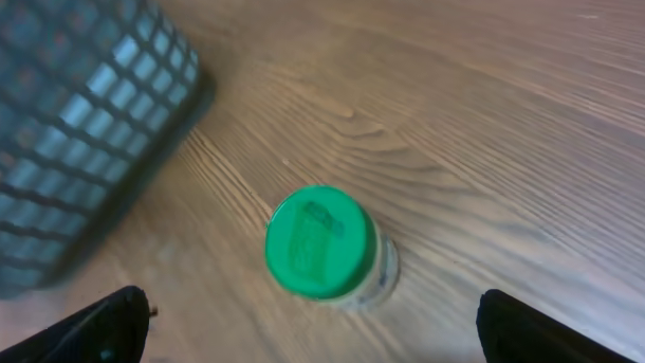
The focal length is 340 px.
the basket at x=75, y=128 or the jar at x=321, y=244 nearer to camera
The jar.

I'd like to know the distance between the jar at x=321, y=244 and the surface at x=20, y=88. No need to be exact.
0.27 metres.

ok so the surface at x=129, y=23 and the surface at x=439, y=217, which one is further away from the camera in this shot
The surface at x=129, y=23.

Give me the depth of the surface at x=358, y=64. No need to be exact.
0.35 metres.

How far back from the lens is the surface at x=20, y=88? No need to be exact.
0.26 metres.

